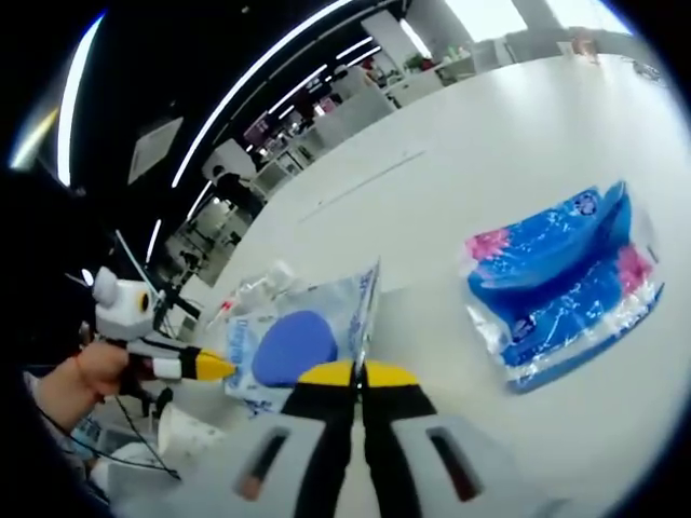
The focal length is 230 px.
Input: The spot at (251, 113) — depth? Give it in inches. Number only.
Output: 172.9
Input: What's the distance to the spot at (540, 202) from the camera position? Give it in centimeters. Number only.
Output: 14.0
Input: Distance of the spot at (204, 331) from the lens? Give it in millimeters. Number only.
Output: 453
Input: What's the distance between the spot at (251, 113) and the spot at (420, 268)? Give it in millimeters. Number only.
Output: 6284
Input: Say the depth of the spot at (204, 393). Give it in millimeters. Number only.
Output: 271
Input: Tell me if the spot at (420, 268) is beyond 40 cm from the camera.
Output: Nope.
